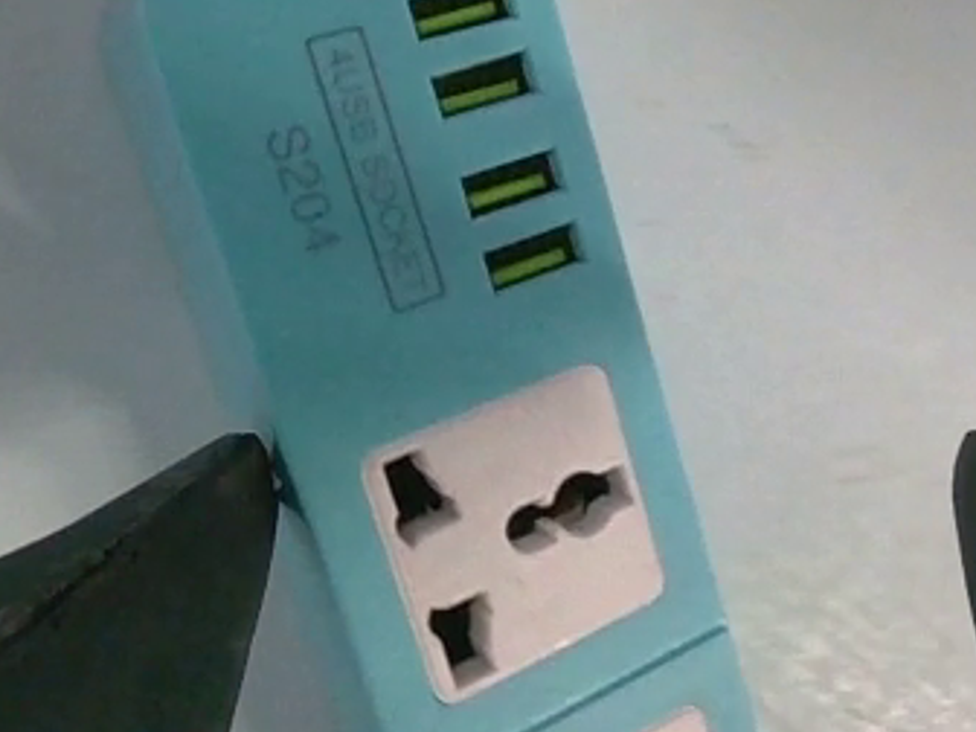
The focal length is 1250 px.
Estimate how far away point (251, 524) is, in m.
0.138
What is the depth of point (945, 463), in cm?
23.0
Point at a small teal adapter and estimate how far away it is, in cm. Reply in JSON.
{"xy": [347, 85], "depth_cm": 14.0}
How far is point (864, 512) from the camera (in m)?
0.222
